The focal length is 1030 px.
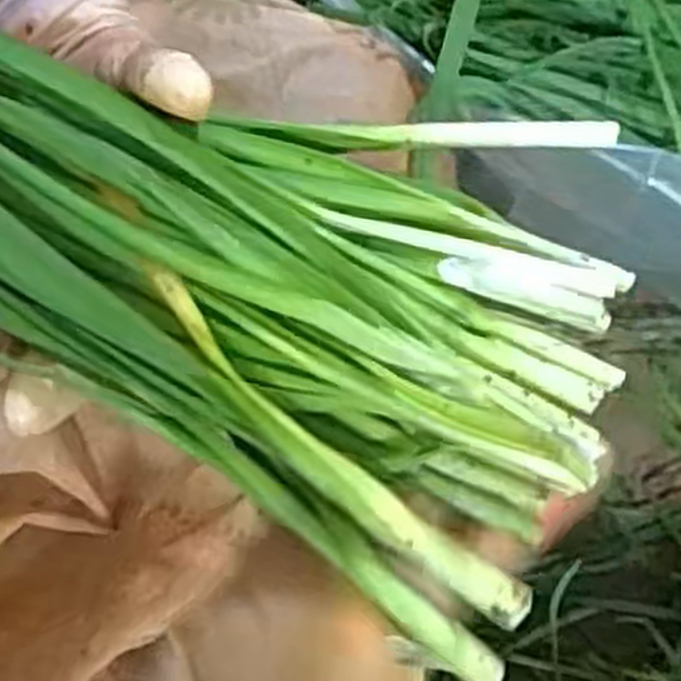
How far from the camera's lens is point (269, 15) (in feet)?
1.65

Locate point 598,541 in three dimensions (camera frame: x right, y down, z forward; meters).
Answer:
(0.222, 0.172, 0.922)

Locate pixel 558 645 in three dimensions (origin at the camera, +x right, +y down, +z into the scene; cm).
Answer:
(18.2, 25.6, 90.4)

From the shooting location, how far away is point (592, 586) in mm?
915

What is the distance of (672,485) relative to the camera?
920 millimetres

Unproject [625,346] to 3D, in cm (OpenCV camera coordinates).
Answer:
(24.6, 0.3, 91.6)

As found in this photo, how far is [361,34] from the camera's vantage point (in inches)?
19.76

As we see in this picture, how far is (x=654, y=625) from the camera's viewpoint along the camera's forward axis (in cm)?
88.8

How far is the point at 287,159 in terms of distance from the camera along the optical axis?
1.032ft

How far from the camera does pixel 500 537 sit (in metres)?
0.30

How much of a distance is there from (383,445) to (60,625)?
22.7cm

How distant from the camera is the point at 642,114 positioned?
1.702 ft

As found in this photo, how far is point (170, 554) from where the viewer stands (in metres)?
0.49
